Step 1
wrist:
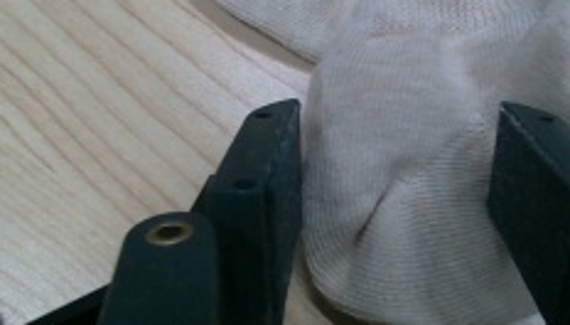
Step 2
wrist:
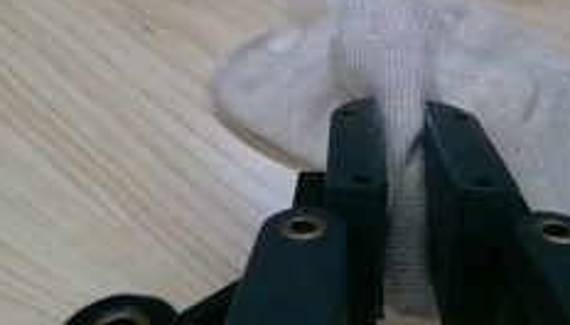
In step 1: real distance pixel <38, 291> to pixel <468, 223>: 0.080 meters
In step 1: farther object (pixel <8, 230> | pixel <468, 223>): pixel <8, 230>
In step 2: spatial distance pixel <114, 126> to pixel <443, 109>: 0.122 meters
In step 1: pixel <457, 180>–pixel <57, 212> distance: 0.079 meters
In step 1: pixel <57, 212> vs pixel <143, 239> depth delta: 0.048 meters
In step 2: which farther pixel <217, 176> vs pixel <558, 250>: pixel <217, 176>
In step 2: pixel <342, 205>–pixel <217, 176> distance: 0.104 meters
